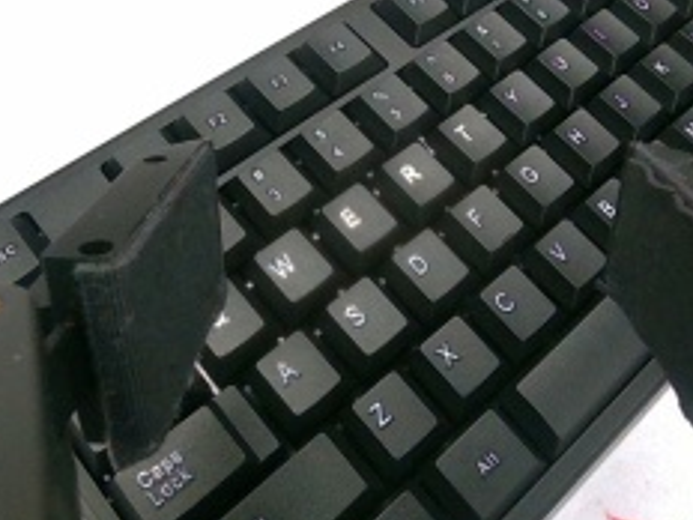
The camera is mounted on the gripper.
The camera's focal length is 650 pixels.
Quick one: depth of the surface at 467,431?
132 mm
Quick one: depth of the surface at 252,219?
150 mm
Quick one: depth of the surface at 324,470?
127 mm
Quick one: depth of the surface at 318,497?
125 mm
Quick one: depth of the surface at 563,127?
163 mm
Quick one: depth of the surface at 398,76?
167 mm
